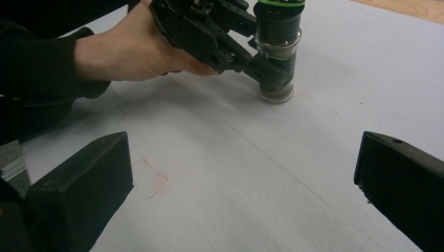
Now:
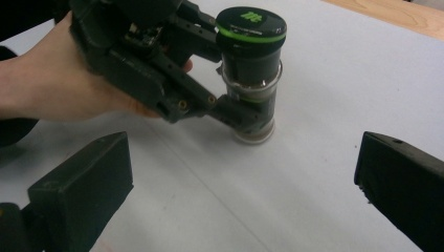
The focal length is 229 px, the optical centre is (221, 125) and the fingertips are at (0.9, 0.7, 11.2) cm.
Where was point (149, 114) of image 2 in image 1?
[199, 71]
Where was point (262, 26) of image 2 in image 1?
out of view
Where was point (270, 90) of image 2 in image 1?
[292, 50]
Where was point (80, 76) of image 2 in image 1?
[151, 42]
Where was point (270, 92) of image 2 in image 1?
[292, 52]
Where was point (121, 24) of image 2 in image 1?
out of view
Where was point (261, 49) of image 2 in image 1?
[286, 13]
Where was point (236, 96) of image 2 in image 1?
[266, 55]
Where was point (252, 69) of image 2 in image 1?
[279, 30]
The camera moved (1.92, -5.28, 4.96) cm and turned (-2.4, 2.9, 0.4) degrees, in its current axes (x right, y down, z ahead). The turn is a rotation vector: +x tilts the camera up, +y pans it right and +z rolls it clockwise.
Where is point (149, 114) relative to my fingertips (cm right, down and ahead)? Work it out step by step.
Match in image 1: (199, 71)
Lens distortion: small
Corrected for the turn = (199, 71) rotated by (2.4, -2.9, -0.4) degrees = (187, 61)
Shift in y = 61 - 114 = -53 px
Pixels from centre = 61 - 125 = -64 px
Depth = (focal length * move down - pixels from centre * move ahead) / shift = (229 * (-5.28) - (-64) * 4.96) / (-53) = (-1209.12 - (-317.44)) / (-53) = -891.68 / (-53) = 16.8 cm
Right of the camera = (x - centre x) * depth / focal length = (149 - 221) * 16.8 / 229 = -5.3 cm
Down from the camera = (y - centre y) * depth / focal length = (114 - 125) * 16.8 / 229 = -0.8 cm
From the fingertips = (right, down, depth) - fingertips = (-5.3, -0.8, 16.8) - (0.9, 0.7, 11.2) = (-6.2, -1.5, 5.6) cm
Is that point where the fingertips would close? no
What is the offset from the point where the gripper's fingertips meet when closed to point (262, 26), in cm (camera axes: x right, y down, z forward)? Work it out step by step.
Match in image 1: out of view, so can't triangulate
Depth ~ 12.1 cm
Right of the camera = (x - centre x) * depth / focal length = (262 - 221) * 12.1 / 229 = 2.2 cm
Down from the camera = (y - centre y) * depth / focal length = (26 - 125) * 12.1 / 229 = -5.2 cm
From the fingertips = (right, down, depth) - fingertips = (2.2, -5.2, 12.1) - (0.9, 0.7, 11.2) = (1.3, -5.9, 0.9) cm
Is that point where the fingertips would close? no
